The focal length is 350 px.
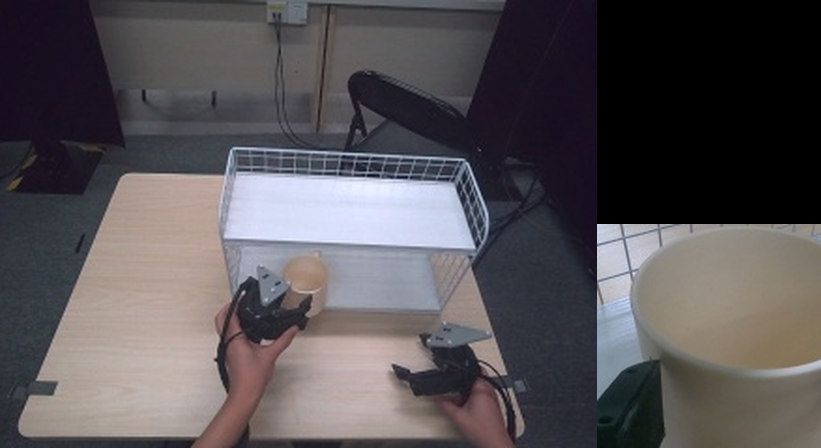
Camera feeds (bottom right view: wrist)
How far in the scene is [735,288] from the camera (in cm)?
17.7

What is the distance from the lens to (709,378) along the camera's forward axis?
0.088 m

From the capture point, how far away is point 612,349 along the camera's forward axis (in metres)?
0.224

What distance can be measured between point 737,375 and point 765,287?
9.9 centimetres

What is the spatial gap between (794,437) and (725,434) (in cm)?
2.3

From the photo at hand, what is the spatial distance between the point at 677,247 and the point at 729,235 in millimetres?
27

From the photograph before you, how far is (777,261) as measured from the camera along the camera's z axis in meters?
0.168

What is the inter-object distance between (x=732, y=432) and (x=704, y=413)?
0.010 m

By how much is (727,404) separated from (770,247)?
0.098 meters

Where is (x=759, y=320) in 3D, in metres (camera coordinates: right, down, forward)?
(0.027, -0.008, 0.183)

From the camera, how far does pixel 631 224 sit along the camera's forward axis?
381 mm

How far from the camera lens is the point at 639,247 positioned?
1.119 ft

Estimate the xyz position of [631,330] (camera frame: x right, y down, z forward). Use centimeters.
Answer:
(-5.2, -0.3, 23.7)

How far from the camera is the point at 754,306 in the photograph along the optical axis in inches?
7.12

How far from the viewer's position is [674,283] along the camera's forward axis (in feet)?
0.522

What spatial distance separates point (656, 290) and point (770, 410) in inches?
3.00

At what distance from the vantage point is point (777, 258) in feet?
0.550

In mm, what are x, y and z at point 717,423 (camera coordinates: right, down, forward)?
(3, 25, 98)
